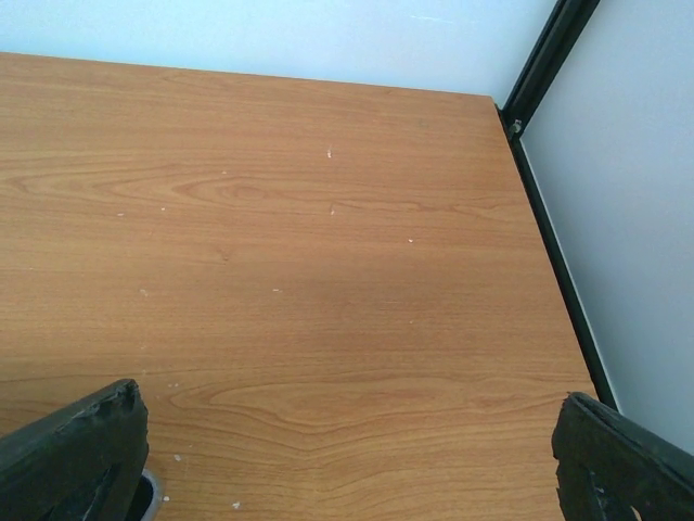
<question>Relative to the camera, is the spot at pixel (x=279, y=267) nearer than the spot at pixel (x=454, y=439)?
A) Yes
B) No</question>
<answer>B</answer>
<question>From this vantage point, how far off is the spot at pixel (x=505, y=277)?
A) 38.1 cm
B) 19.7 cm</question>
<answer>A</answer>
<question>Depth to the spot at pixel (x=152, y=431), please.
A) 110.3 cm
B) 27.6 cm
C) 55.2 cm</question>
<answer>B</answer>
<question>So how far away from us is the spot at pixel (x=162, y=358) in this picture?
A) 30.4 cm
B) 14.3 cm</question>
<answer>A</answer>
<question>Estimate the real-world distance between the spot at pixel (x=666, y=321) and the spot at pixel (x=505, y=277).
A) 5.2 cm
B) 3.4 cm
C) 12.3 cm
D) 8.0 cm</question>
<answer>C</answer>
<question>How far does the camera sit from the spot at pixel (x=365, y=246)?
A) 82.9 cm
B) 38.2 cm</question>
<answer>B</answer>
<question>Could you work out the distance between the spot at pixel (x=152, y=431) and the spot at pixel (x=454, y=439)?
A) 20.5 cm
B) 34.7 cm</question>
<answer>A</answer>
